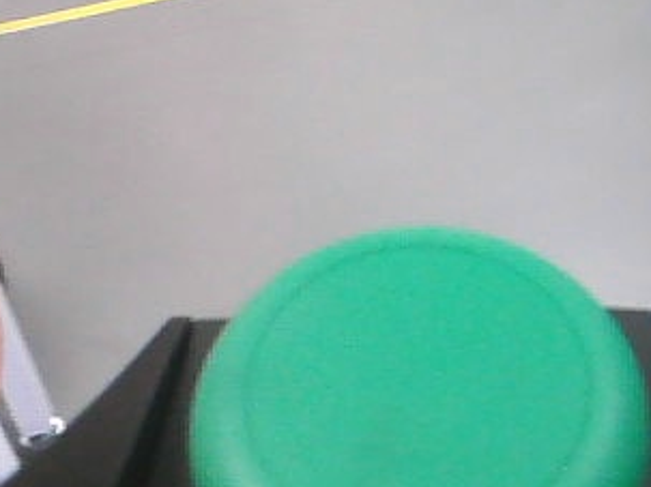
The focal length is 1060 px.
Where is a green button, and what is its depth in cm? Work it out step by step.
Pixel: (420, 430)
Opposite edges: (192, 437), (647, 437)
Size in pixels = 647 - 192 = 455 px
True size ≈ 3.5 cm
Depth = focal length · true size / size in pixels = 1060 · 3.5 / 455 = 8.2 cm
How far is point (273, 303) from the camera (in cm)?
9.2
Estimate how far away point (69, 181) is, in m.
1.96
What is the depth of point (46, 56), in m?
2.38
